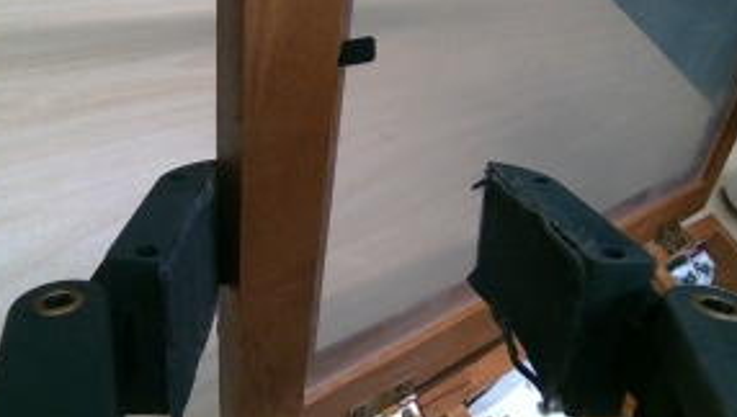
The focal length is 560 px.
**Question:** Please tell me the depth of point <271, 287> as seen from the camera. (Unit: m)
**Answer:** Roughly 0.096 m.

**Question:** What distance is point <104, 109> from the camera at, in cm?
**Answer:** Roughly 21.5 cm.

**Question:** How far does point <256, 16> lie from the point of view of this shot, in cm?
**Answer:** Roughly 7.4 cm.

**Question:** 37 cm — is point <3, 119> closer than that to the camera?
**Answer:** Yes.

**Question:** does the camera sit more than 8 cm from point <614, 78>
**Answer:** Yes.

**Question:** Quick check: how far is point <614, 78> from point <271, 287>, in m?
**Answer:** Roughly 0.138 m.

